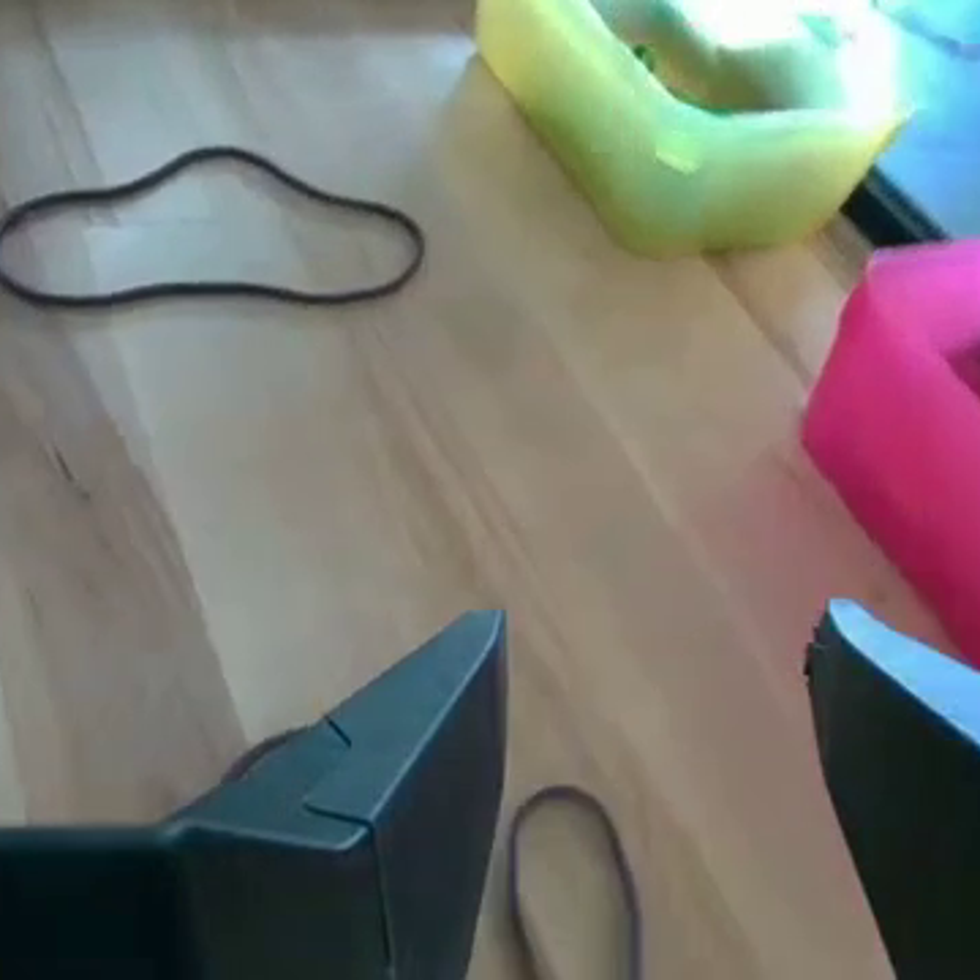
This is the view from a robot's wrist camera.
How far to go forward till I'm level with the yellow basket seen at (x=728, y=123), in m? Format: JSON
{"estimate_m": 0.239}
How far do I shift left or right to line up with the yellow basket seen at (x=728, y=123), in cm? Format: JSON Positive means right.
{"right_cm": 3.9}
